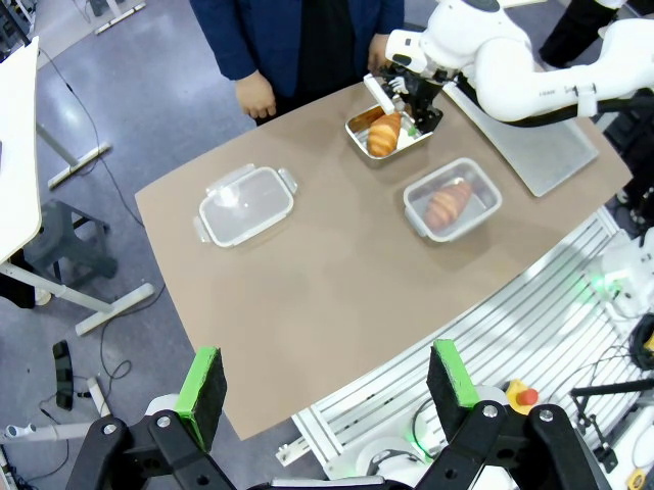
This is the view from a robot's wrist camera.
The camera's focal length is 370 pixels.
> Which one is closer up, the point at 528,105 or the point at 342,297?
The point at 528,105
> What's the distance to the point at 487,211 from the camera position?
687 mm
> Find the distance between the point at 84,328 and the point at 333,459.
1448 mm
